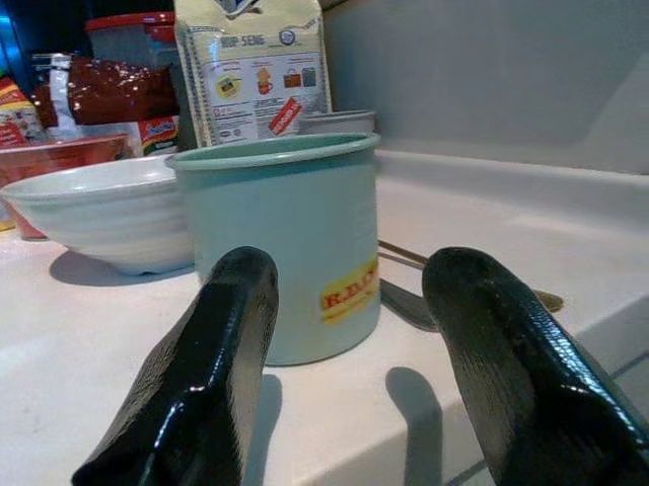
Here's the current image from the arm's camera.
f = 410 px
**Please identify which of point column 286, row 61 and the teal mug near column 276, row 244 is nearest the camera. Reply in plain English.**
For point column 286, row 61 versus the teal mug near column 276, row 244, closer to the camera is the teal mug near column 276, row 244.

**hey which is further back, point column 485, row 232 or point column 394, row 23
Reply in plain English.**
In this photo, of point column 485, row 232 and point column 394, row 23, the more distant one is point column 394, row 23.

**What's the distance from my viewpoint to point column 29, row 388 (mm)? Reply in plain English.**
Along the camera's viewing axis, point column 29, row 388 is 168 mm out.

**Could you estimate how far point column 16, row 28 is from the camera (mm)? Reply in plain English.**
From where the picture was taken, point column 16, row 28 is about 537 mm away.

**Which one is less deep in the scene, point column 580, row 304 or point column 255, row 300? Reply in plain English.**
Comparing how far point column 580, row 304 and point column 255, row 300 are from the camera, the nearer is point column 255, row 300.

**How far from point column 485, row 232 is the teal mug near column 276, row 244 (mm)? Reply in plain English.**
The vector from the teal mug near column 276, row 244 to point column 485, row 232 has a length of 197 mm.

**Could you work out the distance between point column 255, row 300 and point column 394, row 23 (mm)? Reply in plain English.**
Measured point to point, point column 255, row 300 and point column 394, row 23 are 415 mm apart.

